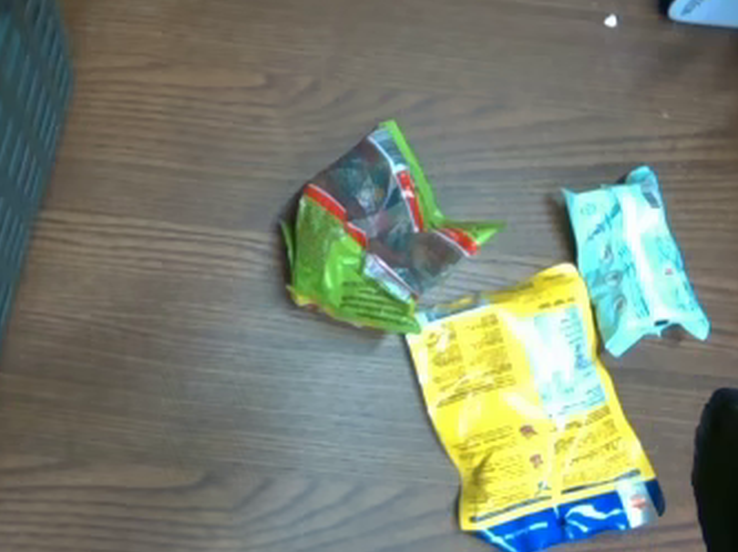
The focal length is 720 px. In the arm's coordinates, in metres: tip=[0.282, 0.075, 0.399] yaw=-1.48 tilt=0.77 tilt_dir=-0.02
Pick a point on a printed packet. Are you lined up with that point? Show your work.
Printed packet: pixel (375, 247)
Spot straight below the gripper: (239, 403)
Gap right in the image ≈ 0.083 m
Gap up in the image ≈ 0.099 m
Image right, in the arm's axes = (cos(yaw), sin(yaw)) = (cos(-1.48), sin(-1.48)) = (0.091, -0.996)
Image up, in the arm's axes = (-sin(yaw), cos(yaw)) = (0.996, 0.091)
Move = gap right * image right + gap up * image up = 0.083 * (0.091, -0.996) + 0.099 * (0.996, 0.091) = (0.106, -0.074) m
New position = tip + move = (0.282, 0.075) + (0.106, -0.074) = (0.388, 0.001) m
Length of the move = sqrt(0.106^2 + (-0.074)^2) = 0.129 m
Lined up (within 0.02 m)? 0.129 >= 0.02, so no
